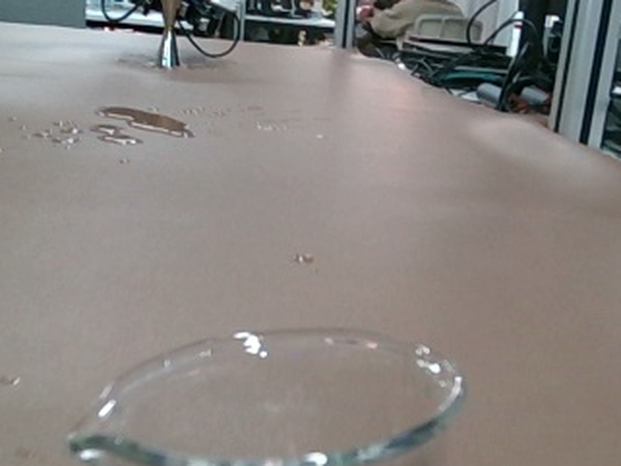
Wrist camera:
- Say which is more distant from the camera: the point at (0, 292) or the point at (376, 465).
- In terms of distance to the camera, between the point at (0, 292) and the point at (376, 465) the larger belongs to the point at (0, 292).
- Could you estimate how much farther the point at (190, 53) is from the camera than the point at (563, 260)?
- Along the optical axis, the point at (190, 53) is offset behind the point at (563, 260) by 0.936 m.
- What distance separates the point at (343, 161) from the camera?
- The photo places the point at (343, 161) at a depth of 0.578 m.
- Which of these is closer to the viewer: the point at (136, 258) or the point at (244, 434)?
- Of the two, the point at (136, 258) and the point at (244, 434), the one nearest the camera is the point at (244, 434).
